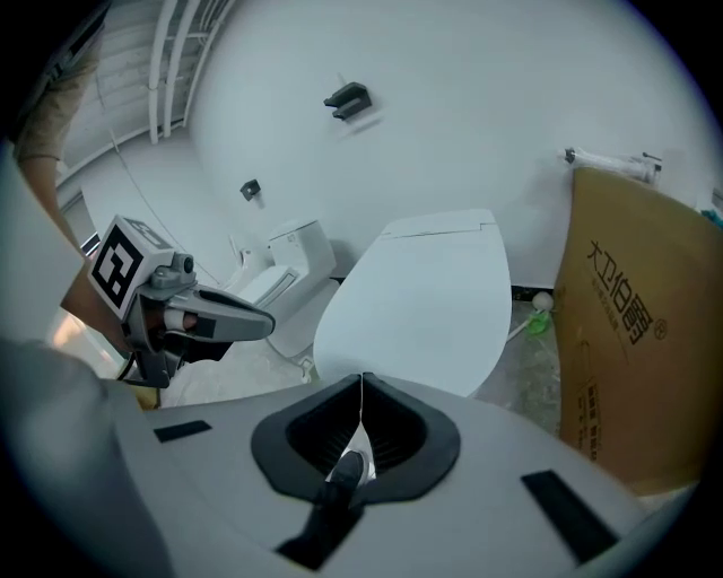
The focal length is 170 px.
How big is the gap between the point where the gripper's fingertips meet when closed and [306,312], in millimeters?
921

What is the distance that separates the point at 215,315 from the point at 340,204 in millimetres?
963

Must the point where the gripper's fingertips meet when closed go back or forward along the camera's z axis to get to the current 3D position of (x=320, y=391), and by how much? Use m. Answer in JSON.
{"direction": "back", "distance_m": 0.023}

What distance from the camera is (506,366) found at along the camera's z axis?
0.511 meters

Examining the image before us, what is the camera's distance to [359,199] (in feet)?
2.773

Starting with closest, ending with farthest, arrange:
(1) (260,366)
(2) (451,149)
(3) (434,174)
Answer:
(2) (451,149) < (3) (434,174) < (1) (260,366)

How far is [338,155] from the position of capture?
0.731m

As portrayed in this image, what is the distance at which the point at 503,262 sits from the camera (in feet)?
0.933

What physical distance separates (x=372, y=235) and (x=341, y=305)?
69.7cm

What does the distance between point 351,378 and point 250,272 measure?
174.1 cm

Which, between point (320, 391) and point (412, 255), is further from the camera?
point (412, 255)

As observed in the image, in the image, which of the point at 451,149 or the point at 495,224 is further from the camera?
the point at 451,149

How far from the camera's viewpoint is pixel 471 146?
0.448 m

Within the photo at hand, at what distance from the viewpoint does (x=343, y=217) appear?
3.209 ft

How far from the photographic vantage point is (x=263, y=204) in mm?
1301

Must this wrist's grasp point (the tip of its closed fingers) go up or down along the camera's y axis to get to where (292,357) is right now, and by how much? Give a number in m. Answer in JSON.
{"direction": "down", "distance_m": 0.347}

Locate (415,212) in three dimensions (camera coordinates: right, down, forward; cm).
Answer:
(25.3, -37.0, 74.6)

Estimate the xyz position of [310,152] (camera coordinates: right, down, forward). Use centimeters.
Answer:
(-29.1, -78.1, 78.7)

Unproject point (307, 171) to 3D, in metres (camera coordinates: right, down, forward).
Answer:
(-0.323, -0.721, 0.876)

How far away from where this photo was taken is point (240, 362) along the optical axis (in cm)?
106.9

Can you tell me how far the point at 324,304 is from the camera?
41.57 inches

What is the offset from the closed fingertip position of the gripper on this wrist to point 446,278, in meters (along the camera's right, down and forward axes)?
(0.175, -0.078, 0.209)

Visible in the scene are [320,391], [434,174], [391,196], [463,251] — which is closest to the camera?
[320,391]

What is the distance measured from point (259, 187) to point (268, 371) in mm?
1429

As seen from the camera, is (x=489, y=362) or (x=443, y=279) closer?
(x=489, y=362)

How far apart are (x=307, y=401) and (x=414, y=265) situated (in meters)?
0.368

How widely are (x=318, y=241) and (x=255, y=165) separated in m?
0.935
